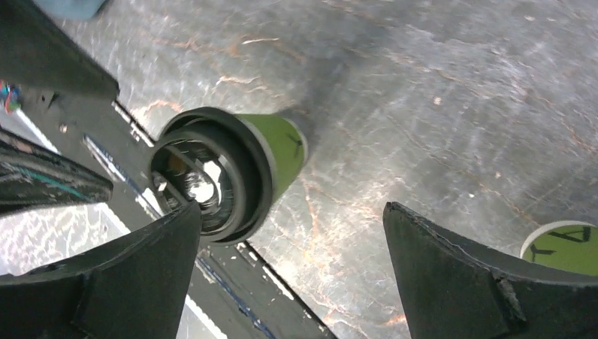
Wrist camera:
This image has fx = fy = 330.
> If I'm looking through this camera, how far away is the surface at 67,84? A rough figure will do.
17 cm
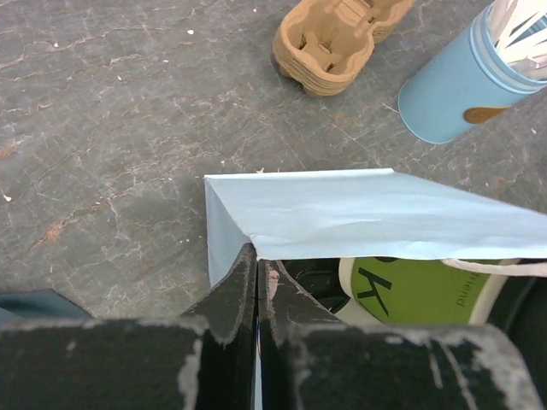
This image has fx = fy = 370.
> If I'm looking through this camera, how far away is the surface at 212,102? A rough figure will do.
45 cm
